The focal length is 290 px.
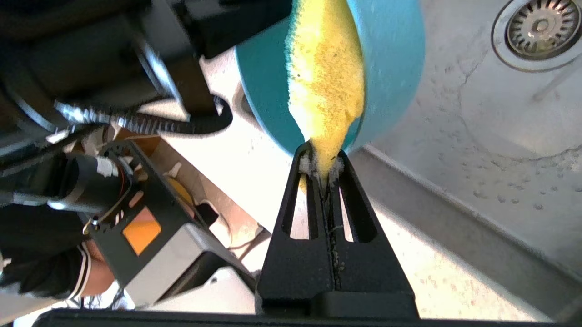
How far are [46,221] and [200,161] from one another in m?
0.880

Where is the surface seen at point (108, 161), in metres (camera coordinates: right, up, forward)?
(-0.293, 0.002, 0.471)

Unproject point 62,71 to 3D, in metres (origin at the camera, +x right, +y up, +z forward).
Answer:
(-0.121, 0.048, 0.155)

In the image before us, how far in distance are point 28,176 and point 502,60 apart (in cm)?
63.5

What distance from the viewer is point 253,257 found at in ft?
3.675

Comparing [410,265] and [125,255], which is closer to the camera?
[410,265]

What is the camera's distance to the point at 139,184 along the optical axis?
19.19 inches

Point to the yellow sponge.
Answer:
[325,72]

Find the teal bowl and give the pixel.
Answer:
[391,59]

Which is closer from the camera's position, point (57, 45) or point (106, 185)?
point (57, 45)

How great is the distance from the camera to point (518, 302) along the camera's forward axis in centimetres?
24.3

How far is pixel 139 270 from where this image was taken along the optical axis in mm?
444

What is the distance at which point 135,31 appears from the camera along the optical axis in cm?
15.4

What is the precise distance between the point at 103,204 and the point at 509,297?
524 mm

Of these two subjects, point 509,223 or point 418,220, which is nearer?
point 418,220

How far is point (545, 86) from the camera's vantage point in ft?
1.239

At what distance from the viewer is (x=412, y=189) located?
0.425 metres

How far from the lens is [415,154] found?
45.1 cm

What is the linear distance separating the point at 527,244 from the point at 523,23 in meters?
0.297
